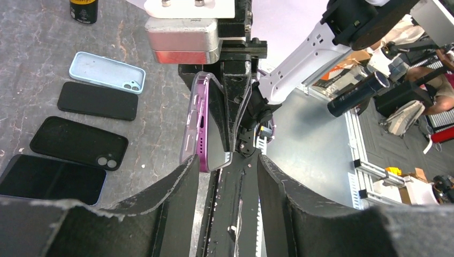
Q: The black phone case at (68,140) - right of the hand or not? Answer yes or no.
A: no
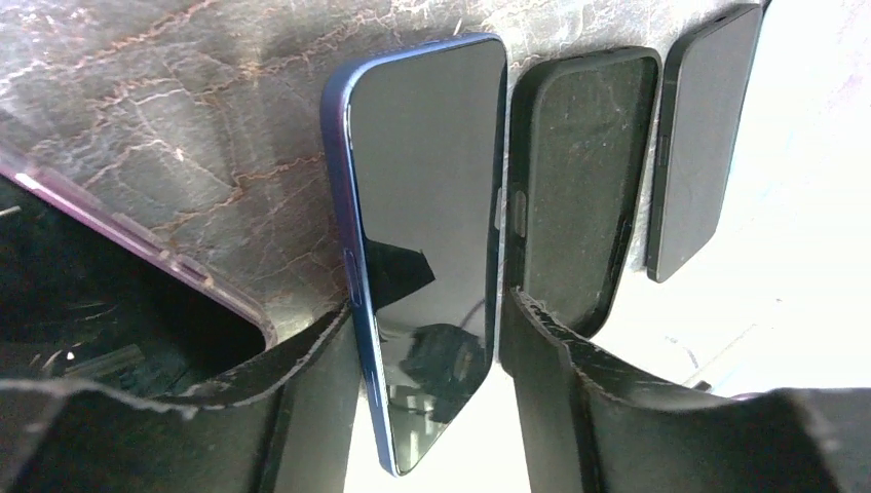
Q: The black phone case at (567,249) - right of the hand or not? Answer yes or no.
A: yes
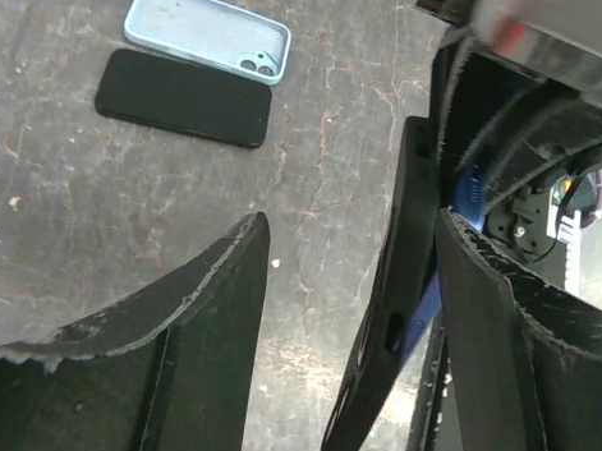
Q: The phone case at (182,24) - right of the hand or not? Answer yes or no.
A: no
